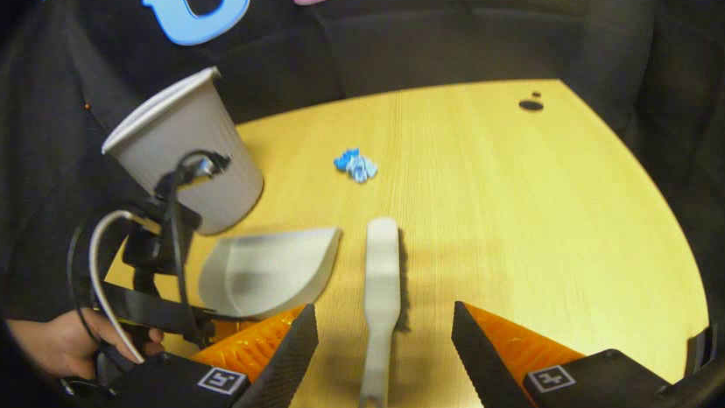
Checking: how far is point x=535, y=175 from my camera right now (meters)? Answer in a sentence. From the lens, point x=535, y=175 is about 0.354 m away.
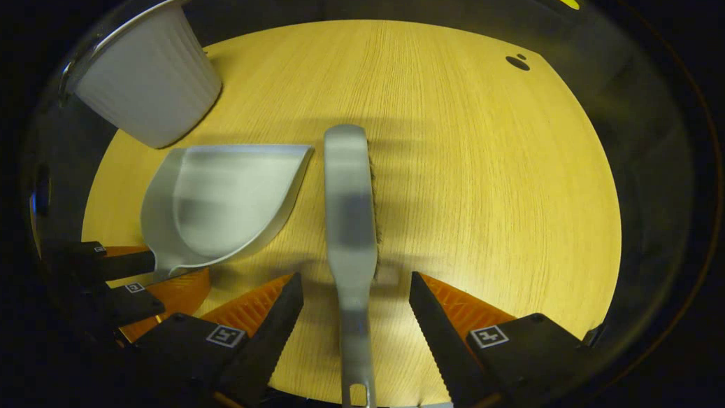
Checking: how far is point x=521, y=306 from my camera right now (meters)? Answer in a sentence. From the lens, point x=521, y=306 is about 0.165 m away.
